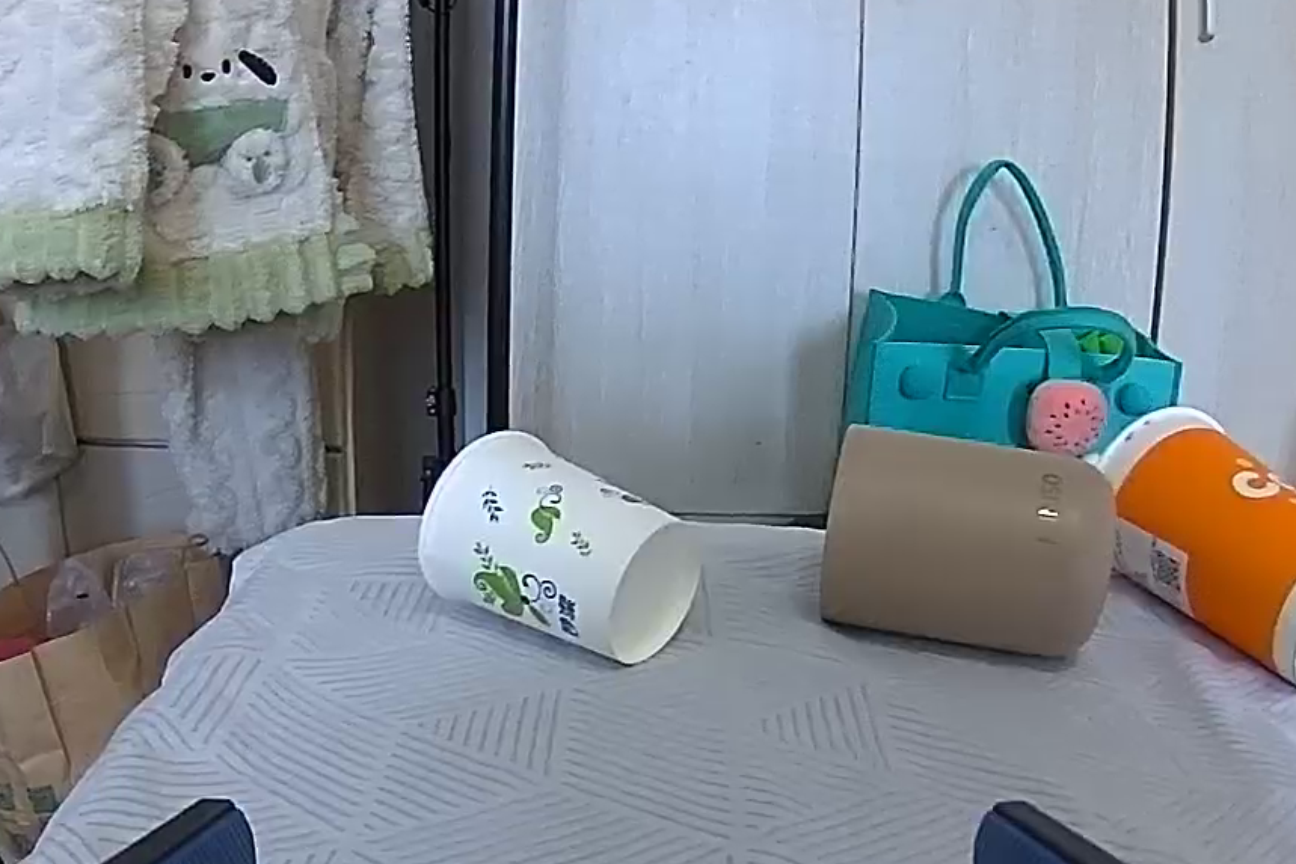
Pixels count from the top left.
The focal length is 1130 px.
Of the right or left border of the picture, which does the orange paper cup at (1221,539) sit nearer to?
right

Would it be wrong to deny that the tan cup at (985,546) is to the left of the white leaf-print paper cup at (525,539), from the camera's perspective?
no

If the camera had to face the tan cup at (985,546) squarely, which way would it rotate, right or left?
right

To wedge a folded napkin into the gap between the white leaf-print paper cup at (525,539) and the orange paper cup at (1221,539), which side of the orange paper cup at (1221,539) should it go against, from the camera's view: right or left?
left

